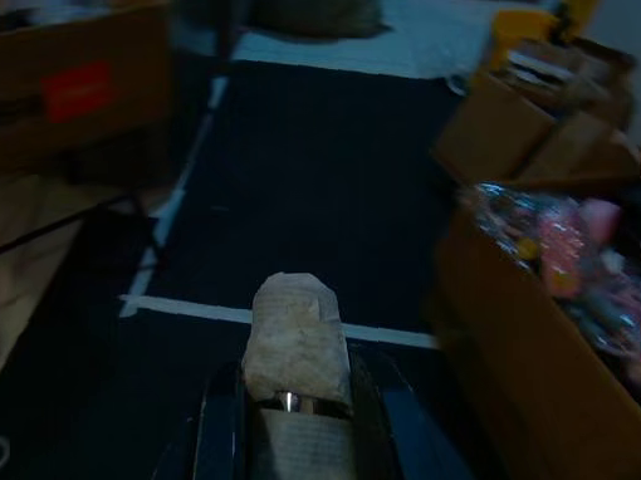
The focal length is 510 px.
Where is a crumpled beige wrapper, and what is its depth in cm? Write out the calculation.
Pixel: (294, 341)
Endpoints: (249, 338), (345, 338)
Apparent span = 345 - 249 = 96 px
Actual span ~ 2.0 cm
Distance from the camera = focal length * actual span / apparent span = 510 * 2.0 / 96 = 10.6 cm
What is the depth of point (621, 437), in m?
0.61
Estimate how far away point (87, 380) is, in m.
0.95
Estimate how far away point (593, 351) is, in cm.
65.2
